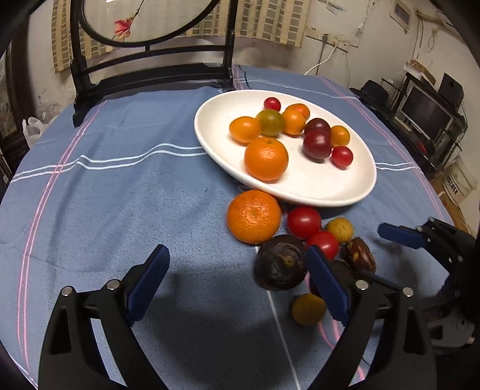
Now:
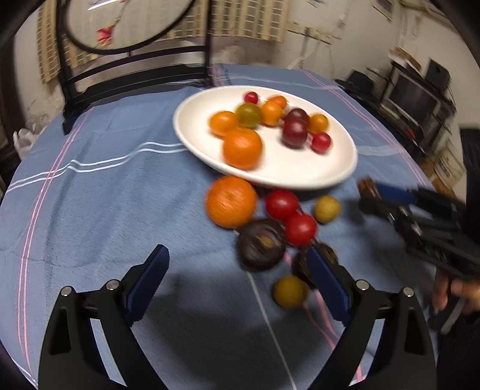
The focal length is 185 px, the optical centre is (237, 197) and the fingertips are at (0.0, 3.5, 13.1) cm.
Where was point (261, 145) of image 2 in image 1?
[287, 158]
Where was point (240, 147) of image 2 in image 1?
[265, 157]
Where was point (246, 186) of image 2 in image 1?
[270, 200]
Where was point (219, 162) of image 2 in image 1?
[240, 172]
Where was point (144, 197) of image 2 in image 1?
[159, 203]
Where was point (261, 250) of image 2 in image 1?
[283, 269]
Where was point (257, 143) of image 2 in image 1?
[283, 154]
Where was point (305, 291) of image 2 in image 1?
[323, 310]
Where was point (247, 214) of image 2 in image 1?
[271, 231]
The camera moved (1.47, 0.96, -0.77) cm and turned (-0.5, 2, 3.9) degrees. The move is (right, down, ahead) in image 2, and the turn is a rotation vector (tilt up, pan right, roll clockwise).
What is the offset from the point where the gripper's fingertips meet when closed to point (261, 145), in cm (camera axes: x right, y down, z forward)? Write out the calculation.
In image 1: (287, 158)
Lens distortion: too large to triangulate
Estimated depth ≈ 18.2 cm
Right of the camera ≈ 2.5 cm
Down from the camera ≈ -5.2 cm
Offset = (right, down, depth) − fingertips = (2.5, -5.2, 18.2) − (0.0, 3.5, 13.1) = (2.5, -8.7, 5.1) cm
Between the fingers? no
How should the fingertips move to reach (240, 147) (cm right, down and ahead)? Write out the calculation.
In image 1: (265, 157)
Lens distortion: small
Corrected for the turn = (265, 157) rotated by (0.5, -2, -3.9) degrees = (256, 154)
Disparity in x = 256 − 240 = 16 px
Pixels from centre = 256 − 237 = 19 px
Depth = (focal length × move right − pixels from centre × move ahead) ÷ disparity = (185 × 1.47 − 19 × (-0.77)) ÷ 16 = (271.95 − (-14.63)) ÷ 16 = 286.58 ÷ 16 = 17.9 cm
Right of the camera ≈ 0.3 cm
Down from the camera ≈ -5.0 cm
Offset = (right, down, depth) − fingertips = (0.3, -5.0, 17.9) − (0.0, 3.5, 13.1) = (0.3, -8.5, 4.8) cm
Between the fingers? no
